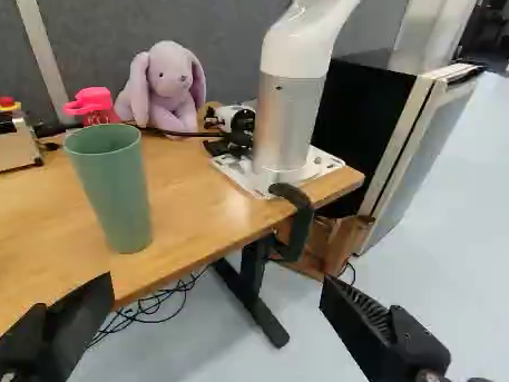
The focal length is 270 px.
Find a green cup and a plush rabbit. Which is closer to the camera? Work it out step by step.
Green cup: pixel (117, 191), depth ≈ 31.1 cm
Plush rabbit: pixel (162, 94), depth ≈ 62.0 cm
Comparison: 31.1 < 62.0
Closer to the camera: green cup
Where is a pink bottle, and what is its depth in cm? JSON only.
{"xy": [93, 103], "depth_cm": 42.7}
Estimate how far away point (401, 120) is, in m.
0.90
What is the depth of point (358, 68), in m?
0.96
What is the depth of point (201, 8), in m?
0.77
